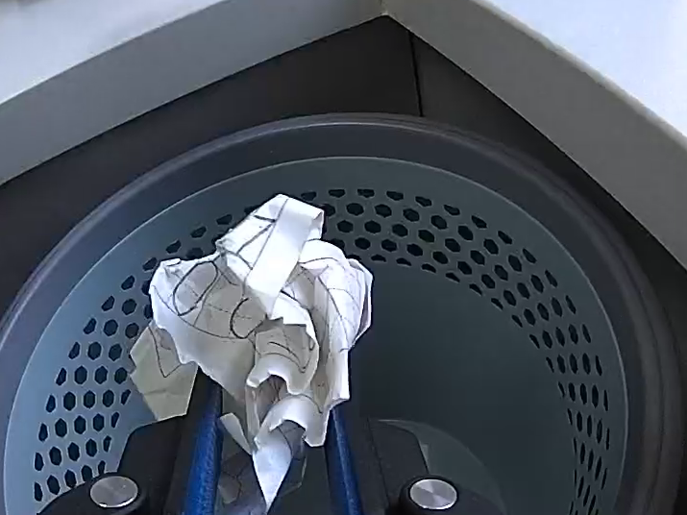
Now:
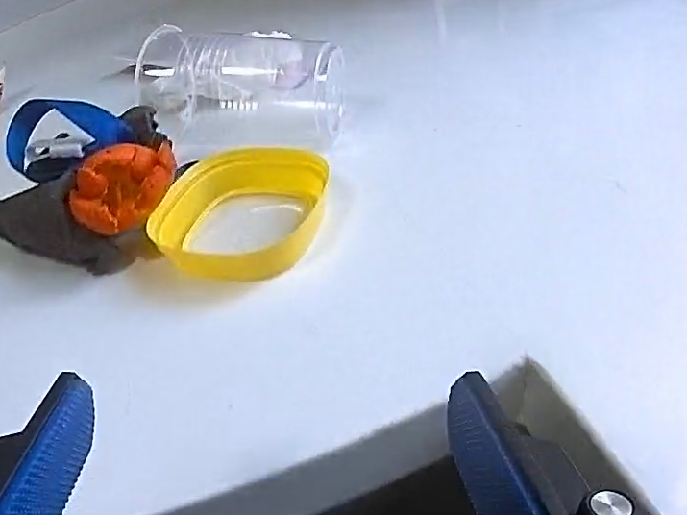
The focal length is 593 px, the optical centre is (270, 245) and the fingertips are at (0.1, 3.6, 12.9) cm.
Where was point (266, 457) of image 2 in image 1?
[192, 5]
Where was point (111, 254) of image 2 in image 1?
out of view
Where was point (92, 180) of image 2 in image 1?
out of view
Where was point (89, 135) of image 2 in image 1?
out of view
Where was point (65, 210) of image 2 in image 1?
out of view
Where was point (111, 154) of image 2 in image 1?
out of view
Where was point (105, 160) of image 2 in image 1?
out of view
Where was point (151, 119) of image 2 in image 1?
out of view
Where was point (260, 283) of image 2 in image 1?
out of view
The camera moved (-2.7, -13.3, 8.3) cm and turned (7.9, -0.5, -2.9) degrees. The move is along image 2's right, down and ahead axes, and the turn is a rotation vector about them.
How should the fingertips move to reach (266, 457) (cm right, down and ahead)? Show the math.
Match in image 1: (192, 5)
Lens distortion: too large to triangulate
Depth ≈ 16.7 cm
Right of the camera ≈ -0.1 cm
Down from the camera ≈ 6.3 cm
Offset = (right, down, depth) − fingertips = (-0.1, 6.3, 16.7) − (0.1, 3.6, 12.9) = (-0.2, 2.7, 3.8) cm
Is that point where the fingertips would close? no
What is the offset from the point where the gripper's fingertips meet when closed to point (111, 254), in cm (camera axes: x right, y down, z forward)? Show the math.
Match in image 1: out of view, so can't triangulate
Depth ≈ 24.9 cm
Right of the camera = (x − centre x) × depth ÷ focal length = (111 − 270) × 24.9 ÷ 593 = -6.7 cm
Down from the camera = (y − centre y) × depth ÷ focal length = (254 − 245) × 24.9 ÷ 593 = 0.4 cm
Offset = (right, down, depth) − fingertips = (-6.7, 0.4, 24.9) − (0.1, 3.6, 12.9) = (-6.8, -3.2, 12.0) cm
Is that point where the fingertips would close? no
